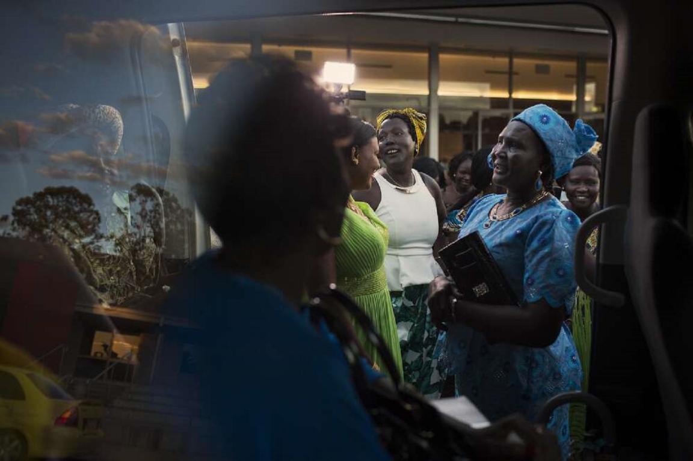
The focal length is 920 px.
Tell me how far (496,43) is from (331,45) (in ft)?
4.39

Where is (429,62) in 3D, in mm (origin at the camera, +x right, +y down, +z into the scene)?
(606, -1226, 6719)

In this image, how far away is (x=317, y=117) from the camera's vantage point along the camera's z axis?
120cm

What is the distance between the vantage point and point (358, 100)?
2814mm

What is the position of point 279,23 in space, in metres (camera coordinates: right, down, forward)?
(-0.13, -0.39, 1.73)

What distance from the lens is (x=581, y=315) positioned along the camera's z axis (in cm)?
211

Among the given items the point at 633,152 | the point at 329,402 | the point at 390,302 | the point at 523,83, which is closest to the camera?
the point at 329,402

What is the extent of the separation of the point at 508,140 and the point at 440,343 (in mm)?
734

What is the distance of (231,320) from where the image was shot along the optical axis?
3.66 ft

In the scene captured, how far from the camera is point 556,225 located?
2430mm

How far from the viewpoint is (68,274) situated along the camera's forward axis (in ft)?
5.67

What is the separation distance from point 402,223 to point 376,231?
1.19 m

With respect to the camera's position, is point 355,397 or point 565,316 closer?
point 355,397

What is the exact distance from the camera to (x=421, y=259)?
4.55 m

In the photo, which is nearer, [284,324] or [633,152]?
[284,324]

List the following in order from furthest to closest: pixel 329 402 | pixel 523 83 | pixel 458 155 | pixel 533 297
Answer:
pixel 523 83 > pixel 458 155 > pixel 533 297 > pixel 329 402

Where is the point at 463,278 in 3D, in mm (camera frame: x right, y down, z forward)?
(303, 125, 2393)

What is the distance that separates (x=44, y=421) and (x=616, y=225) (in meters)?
1.08

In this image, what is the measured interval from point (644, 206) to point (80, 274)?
1.04 m

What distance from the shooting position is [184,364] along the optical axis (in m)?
1.21

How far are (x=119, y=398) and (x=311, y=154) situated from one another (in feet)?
2.15

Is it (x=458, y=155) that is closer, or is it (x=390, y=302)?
(x=390, y=302)

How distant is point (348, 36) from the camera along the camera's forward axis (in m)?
2.27
